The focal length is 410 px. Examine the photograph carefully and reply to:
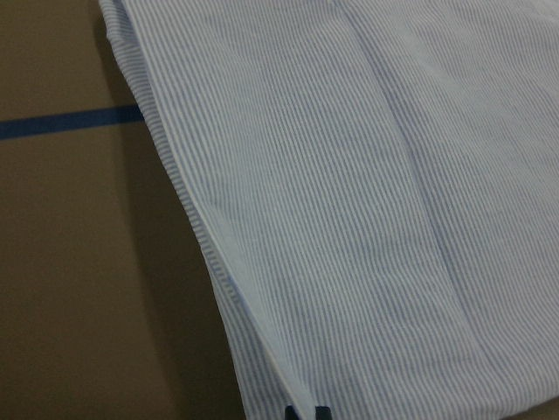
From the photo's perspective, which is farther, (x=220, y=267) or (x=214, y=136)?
(x=214, y=136)

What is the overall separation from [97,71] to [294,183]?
11.7cm

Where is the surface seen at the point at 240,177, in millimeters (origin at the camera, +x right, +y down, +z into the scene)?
(-18, -16, 189)

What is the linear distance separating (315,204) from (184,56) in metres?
0.096

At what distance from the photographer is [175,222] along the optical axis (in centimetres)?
18.8

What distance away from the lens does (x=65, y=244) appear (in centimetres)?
17.5

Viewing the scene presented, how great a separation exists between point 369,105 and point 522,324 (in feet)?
0.446

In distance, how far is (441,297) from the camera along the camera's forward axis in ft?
0.629

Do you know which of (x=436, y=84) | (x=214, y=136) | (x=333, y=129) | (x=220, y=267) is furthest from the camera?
(x=436, y=84)

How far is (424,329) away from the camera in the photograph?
183mm

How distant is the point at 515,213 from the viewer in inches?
8.67

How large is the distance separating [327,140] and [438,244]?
77 mm

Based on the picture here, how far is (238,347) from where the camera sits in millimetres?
162

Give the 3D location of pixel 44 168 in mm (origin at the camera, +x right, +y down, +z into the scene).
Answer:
(-107, -20, 185)

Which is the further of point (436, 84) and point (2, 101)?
point (436, 84)

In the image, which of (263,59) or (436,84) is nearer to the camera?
(263,59)

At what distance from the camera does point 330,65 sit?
23.0cm

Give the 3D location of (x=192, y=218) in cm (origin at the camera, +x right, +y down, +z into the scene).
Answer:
(-3.7, 0.2, 17.1)

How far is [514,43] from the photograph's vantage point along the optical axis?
11.12 inches

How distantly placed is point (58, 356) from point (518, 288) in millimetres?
214

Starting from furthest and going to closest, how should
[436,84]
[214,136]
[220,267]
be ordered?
[436,84], [214,136], [220,267]

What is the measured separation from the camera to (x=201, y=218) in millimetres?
171

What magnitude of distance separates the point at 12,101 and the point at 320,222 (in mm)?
158
